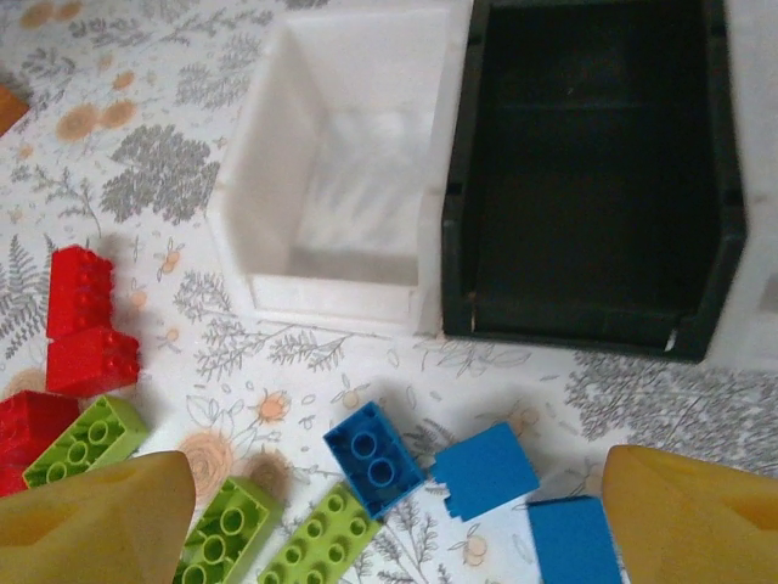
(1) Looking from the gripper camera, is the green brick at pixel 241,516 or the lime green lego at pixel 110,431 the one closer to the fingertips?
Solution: The green brick.
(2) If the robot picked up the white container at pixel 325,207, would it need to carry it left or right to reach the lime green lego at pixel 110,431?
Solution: Left.
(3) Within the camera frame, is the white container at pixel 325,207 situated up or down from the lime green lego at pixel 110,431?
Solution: Up.
